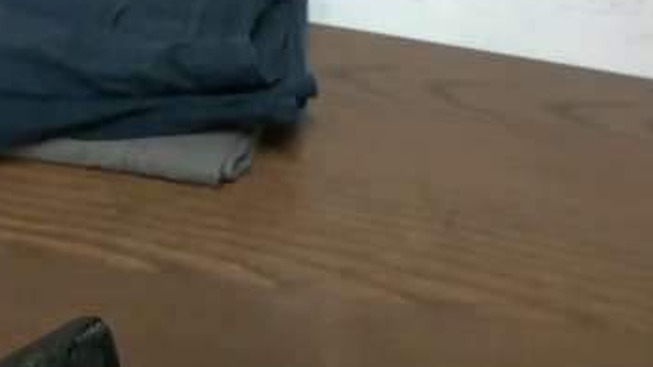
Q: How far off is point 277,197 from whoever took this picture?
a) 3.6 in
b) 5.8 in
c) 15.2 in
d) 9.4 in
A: c
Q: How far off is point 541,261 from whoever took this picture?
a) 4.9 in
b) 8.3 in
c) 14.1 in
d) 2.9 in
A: c
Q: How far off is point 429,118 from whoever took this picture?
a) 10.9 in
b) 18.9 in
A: b
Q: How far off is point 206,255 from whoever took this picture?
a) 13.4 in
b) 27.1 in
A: a
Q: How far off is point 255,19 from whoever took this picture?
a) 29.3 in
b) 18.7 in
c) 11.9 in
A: b
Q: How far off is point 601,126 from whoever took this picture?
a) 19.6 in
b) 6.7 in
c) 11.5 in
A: a
